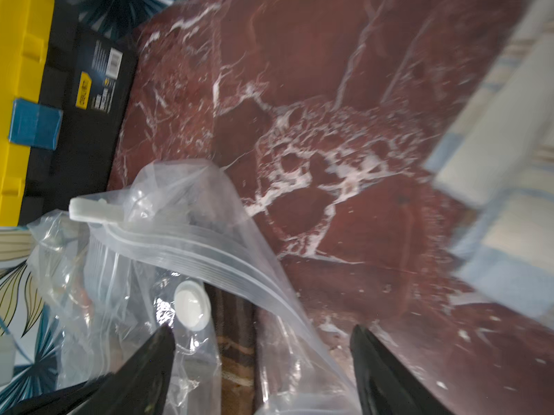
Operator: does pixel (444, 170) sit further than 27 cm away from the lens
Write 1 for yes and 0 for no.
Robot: 0
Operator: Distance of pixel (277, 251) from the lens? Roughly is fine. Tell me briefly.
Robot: About 26 cm.
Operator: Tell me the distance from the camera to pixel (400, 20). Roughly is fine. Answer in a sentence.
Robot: The camera is 20 cm from pixel (400, 20).
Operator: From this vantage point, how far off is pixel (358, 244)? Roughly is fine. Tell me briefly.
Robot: Close to 22 cm.
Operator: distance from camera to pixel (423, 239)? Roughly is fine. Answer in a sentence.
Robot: I'd say 19 cm.
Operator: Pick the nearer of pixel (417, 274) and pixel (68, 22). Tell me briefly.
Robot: Looks like pixel (417, 274).
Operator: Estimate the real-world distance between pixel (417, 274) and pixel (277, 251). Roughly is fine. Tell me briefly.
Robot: 13 cm or so.
